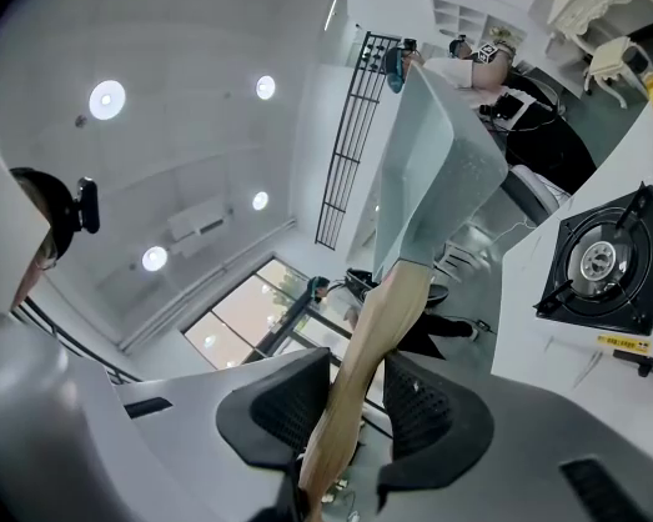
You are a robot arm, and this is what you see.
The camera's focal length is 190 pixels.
Question: Please determine how far apart the surface at x=295, y=200 and the surface at x=467, y=270 are. Tell me briefly.
Answer: My estimate is 5.06 meters.

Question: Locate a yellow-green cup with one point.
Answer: I don't see any yellow-green cup in this image.

Question: Find the handle. Give the pixel, then the depth in meters.
Answer: x=367, y=354, 0.09 meters

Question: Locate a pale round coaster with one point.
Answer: There isn't a pale round coaster in this view.

